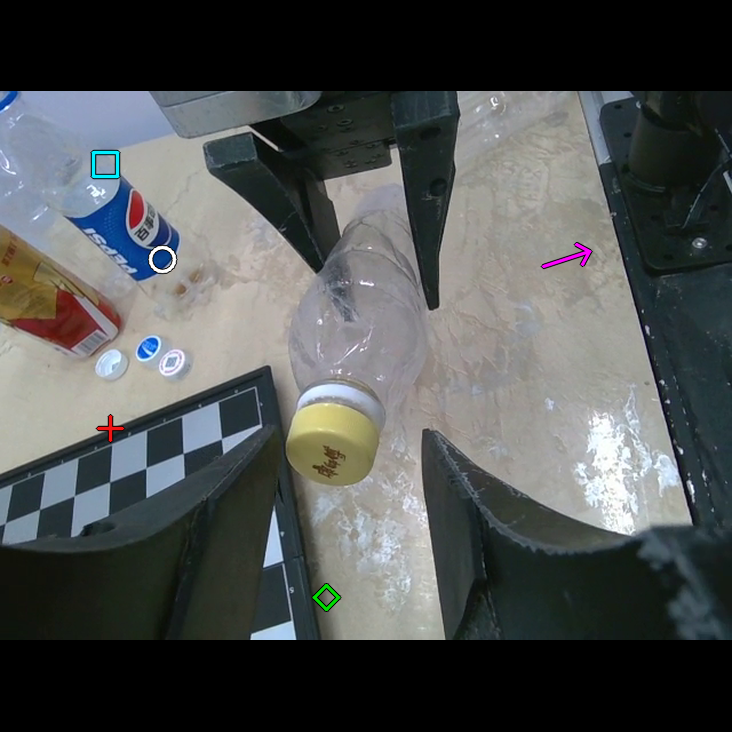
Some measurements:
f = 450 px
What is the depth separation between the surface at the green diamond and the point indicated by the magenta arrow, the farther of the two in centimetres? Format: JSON {"value_cm": 6.5}
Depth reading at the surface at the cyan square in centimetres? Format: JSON {"value_cm": 34.5}
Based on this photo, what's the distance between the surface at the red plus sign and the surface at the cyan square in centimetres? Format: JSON {"value_cm": 23.5}
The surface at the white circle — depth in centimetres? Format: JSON {"value_cm": 40.4}
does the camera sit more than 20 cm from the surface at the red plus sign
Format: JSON {"value": true}
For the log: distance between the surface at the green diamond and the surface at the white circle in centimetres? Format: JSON {"value_cm": 31.8}
